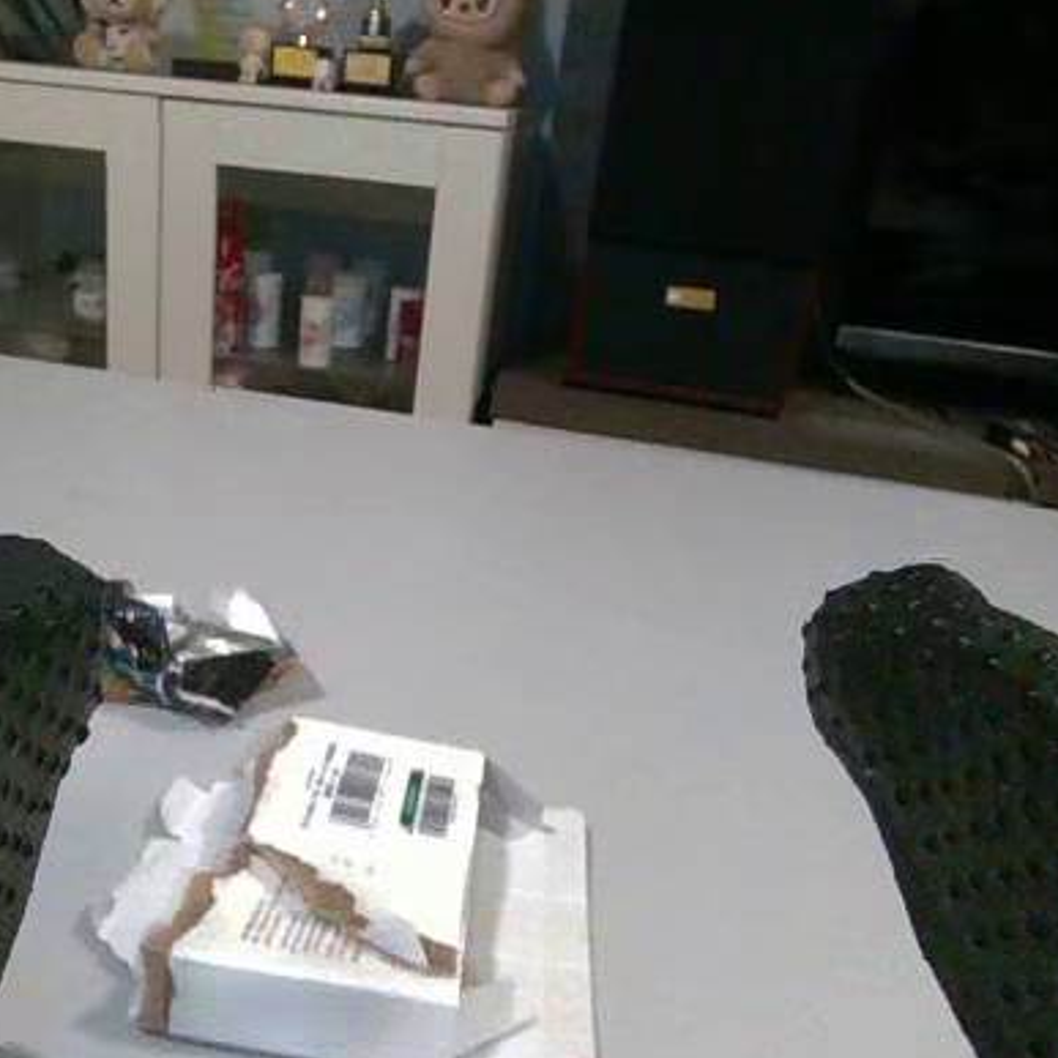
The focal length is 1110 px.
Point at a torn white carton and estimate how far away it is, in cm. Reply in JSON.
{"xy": [364, 900], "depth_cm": 25.2}
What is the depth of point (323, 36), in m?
1.293
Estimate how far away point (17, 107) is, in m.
1.125
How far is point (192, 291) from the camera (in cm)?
115.4
